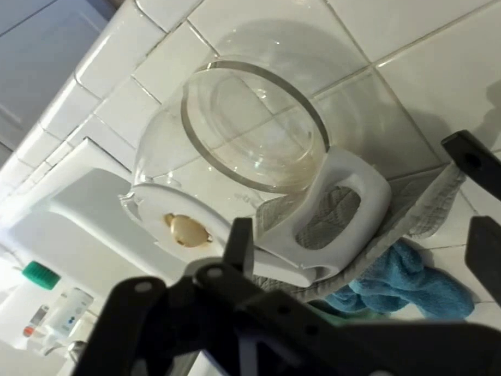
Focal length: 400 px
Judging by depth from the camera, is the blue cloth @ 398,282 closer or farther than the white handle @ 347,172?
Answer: farther
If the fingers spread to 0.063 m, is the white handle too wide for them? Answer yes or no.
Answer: No
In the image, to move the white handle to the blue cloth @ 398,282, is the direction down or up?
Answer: down
